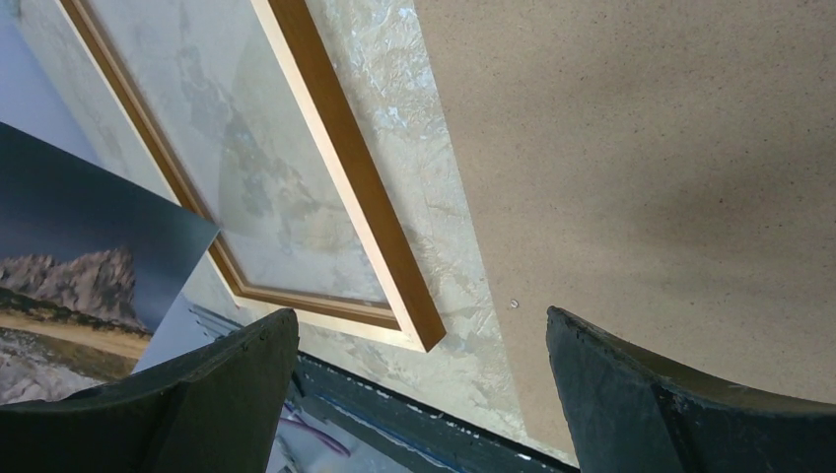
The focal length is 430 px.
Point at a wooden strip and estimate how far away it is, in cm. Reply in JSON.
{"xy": [286, 19], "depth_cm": 20.9}
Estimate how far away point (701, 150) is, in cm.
13.1
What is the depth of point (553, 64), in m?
0.15
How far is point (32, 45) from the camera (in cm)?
63.5
